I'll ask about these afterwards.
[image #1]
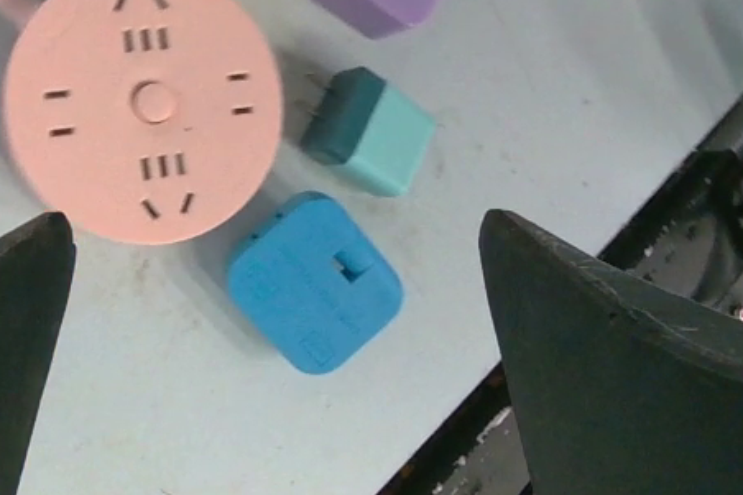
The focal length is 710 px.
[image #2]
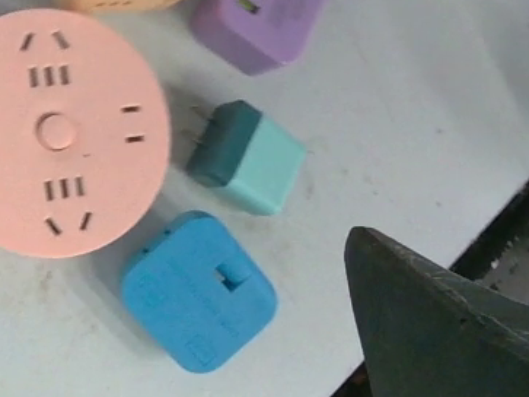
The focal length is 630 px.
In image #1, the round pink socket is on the left.
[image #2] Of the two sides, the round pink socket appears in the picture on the left.
